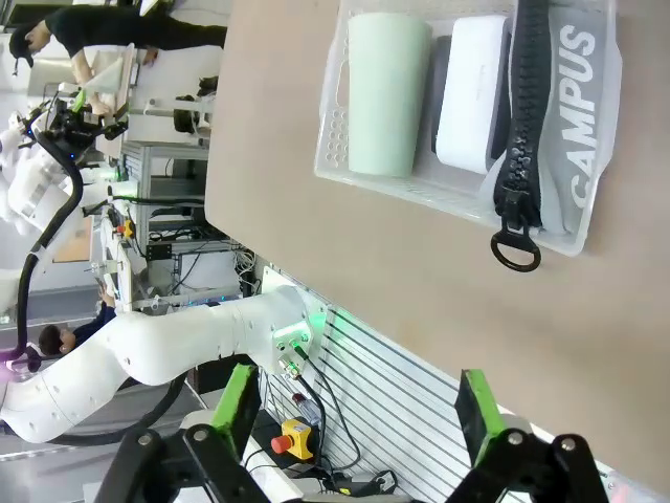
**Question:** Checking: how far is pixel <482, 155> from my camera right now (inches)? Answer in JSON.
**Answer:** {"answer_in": 10.4}

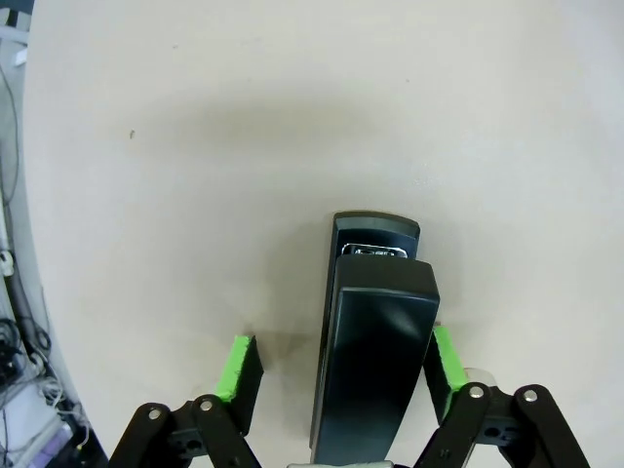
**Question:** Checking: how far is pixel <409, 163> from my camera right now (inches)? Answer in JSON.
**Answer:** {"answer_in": 5.0}

